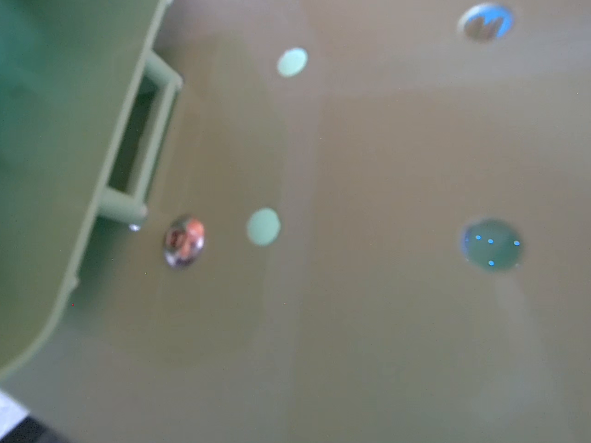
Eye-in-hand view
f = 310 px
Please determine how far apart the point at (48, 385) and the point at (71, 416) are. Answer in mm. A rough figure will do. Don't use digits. ten millimetres
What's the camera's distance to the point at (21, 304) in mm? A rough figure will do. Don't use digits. fifty-two millimetres
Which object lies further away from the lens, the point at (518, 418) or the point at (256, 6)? the point at (256, 6)
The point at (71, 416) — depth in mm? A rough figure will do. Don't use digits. fifty-five millimetres
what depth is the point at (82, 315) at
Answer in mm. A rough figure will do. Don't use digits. sixty-one millimetres
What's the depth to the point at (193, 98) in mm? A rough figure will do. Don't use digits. sixty-six millimetres
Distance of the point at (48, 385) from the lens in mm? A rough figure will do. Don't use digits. fifty-nine millimetres
